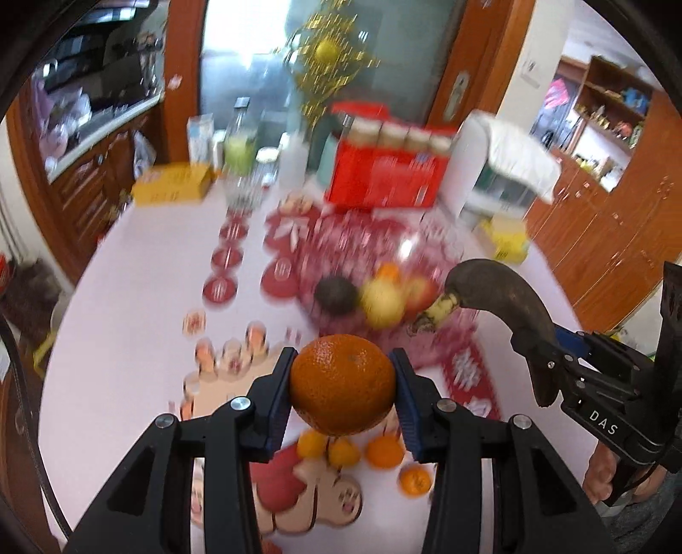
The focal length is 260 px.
Distance of the pink dish at 431,354 from camera < 200 mm? Answer yes or no.
Answer: no
Which is farther from the spot the photo was taken from, the surface at 135,269 or the surface at 543,206?
Answer: surface at 543,206
What is the depth value of the surface at 500,354 in millimetres? Leave out the unit.
Answer: 395
How far away does the surface at 476,155 sit from the point where this was shot in millimetres? Leave out the unit.
Answer: 479
What distance separates the surface at 500,354 from the pink dish at 431,354 in millimetres? Leave out the unit.
Answer: 198
Which is further off, the surface at 282,132 or the surface at 250,145?
Answer: surface at 282,132
Distance, the surface at 442,109 to the surface at 476,155 in millimetres? Leave out the unit.
Answer: 190
How far is the surface at 543,206 from the surface at 135,269 in millimetres? Leave out the unit.
Answer: 2509
